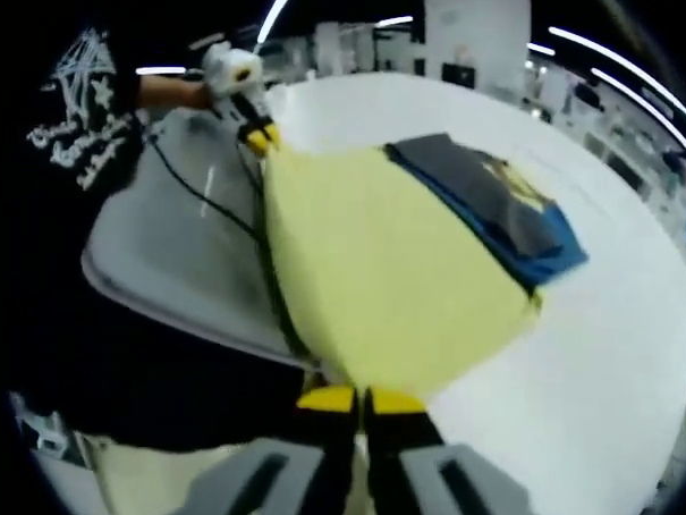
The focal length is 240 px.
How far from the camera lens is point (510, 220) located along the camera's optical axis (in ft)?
0.760

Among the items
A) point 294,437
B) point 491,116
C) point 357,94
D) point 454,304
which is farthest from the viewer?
point 357,94

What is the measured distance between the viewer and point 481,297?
17.7 cm

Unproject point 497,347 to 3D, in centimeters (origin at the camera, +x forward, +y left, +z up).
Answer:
(15.0, -12.2, -7.0)

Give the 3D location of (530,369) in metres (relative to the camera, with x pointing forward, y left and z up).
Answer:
(0.133, -0.151, -0.088)

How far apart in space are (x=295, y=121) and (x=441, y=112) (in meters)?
0.414

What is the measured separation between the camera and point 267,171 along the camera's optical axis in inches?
10.50

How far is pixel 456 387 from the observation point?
5.43 inches

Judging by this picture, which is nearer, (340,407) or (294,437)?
(294,437)

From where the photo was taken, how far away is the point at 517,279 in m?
0.191

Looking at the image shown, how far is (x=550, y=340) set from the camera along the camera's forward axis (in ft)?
0.468

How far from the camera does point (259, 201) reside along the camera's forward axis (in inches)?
13.42

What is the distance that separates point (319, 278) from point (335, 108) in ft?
2.123

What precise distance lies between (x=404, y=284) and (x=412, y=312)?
0.080ft

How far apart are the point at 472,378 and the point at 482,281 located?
8.8 centimetres

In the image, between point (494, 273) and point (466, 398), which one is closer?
point (466, 398)

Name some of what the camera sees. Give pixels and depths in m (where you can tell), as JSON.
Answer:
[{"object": "yellow cloth", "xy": [382, 264], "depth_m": 0.188}, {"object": "dark garment", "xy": [494, 202], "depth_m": 0.261}, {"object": "black printed shirt", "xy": [86, 127]}]

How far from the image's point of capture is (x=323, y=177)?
0.988 ft
